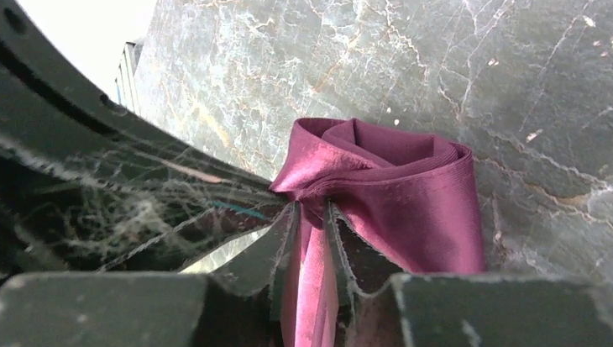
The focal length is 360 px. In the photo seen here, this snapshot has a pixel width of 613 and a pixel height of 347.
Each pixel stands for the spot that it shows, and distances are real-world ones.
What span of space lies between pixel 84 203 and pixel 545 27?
14.9 centimetres

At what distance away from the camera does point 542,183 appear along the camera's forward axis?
0.369 ft

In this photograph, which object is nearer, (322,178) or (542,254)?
(542,254)

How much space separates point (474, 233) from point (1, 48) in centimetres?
14.2

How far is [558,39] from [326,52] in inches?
4.45

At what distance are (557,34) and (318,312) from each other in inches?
5.55

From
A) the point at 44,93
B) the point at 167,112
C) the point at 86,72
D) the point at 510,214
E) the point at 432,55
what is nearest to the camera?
the point at 44,93

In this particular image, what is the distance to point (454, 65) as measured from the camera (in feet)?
0.452

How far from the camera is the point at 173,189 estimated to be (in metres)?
0.117

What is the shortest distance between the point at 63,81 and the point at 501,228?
0.145 m

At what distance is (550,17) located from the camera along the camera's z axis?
0.369 ft

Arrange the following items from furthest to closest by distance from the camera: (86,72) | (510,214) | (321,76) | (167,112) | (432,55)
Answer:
(86,72)
(167,112)
(321,76)
(432,55)
(510,214)

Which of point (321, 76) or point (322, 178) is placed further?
point (321, 76)

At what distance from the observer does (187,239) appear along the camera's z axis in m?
0.131

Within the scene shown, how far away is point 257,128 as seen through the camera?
0.251m

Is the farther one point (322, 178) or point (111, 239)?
point (322, 178)

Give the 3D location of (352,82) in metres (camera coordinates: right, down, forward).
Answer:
(0.023, -0.045, 0.181)

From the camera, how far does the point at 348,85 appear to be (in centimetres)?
18.3

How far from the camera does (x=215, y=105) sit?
0.306m

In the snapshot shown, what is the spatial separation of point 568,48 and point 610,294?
0.073 m

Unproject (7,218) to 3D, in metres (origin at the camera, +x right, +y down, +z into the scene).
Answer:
(-0.073, 0.011, 0.090)

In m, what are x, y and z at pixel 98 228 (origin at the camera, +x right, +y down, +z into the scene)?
(-0.061, 0.016, 0.108)

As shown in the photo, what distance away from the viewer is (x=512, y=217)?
119 millimetres
